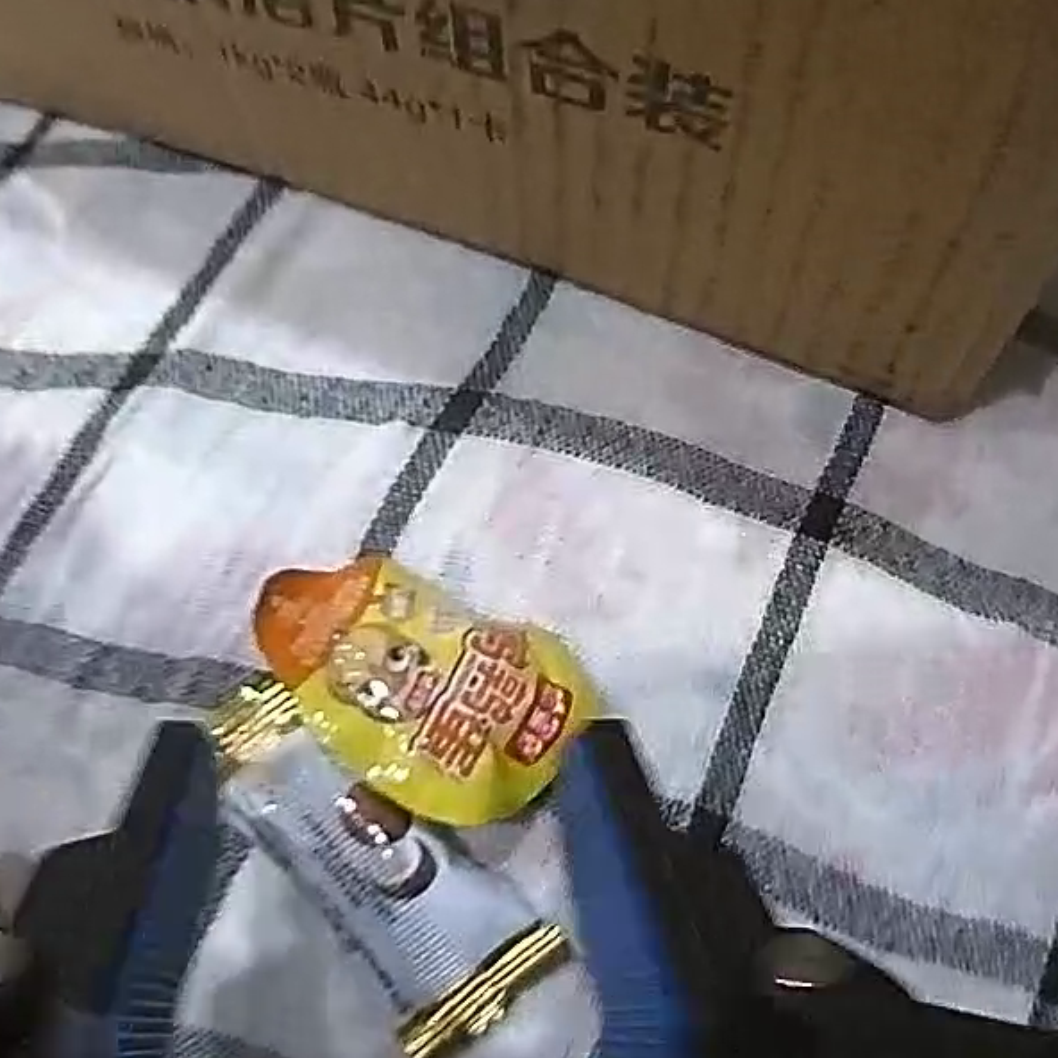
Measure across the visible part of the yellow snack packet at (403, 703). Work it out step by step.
Real size ≈ 2.8 cm
Opposite edges: (367, 784), (451, 598)
Size in pixels = √((451 - 367)² + (784 - 598)²) = 204 px
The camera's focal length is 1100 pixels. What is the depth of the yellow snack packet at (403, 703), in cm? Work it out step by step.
Distance from the camera = focal length · real size / size in pixels = 1100 · 2.8 / 204 = 15.1 cm
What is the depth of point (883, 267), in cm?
13.8
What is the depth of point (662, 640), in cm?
15.7
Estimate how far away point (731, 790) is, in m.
0.146
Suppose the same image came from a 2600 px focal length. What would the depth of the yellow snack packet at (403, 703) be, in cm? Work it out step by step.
Distance from the camera = focal length · real size / size in pixels = 2600 · 2.8 / 204 = 35.7 cm
